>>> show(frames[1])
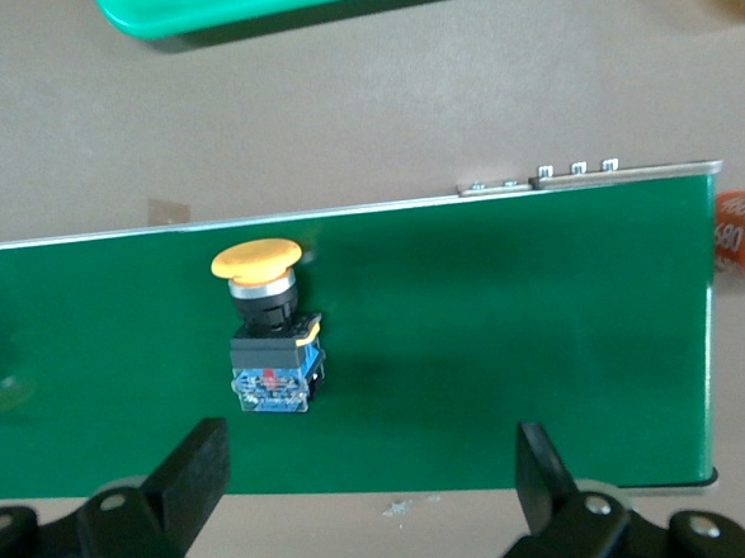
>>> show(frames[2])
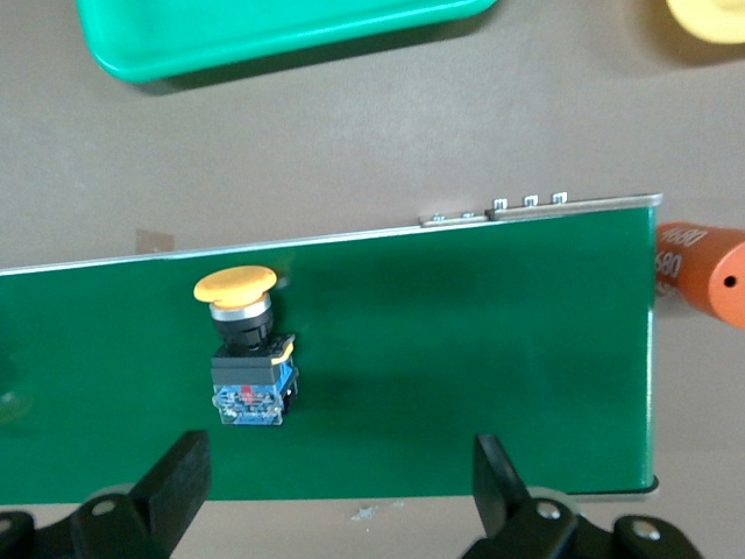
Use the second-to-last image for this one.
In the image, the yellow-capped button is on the left.
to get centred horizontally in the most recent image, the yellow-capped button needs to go right.
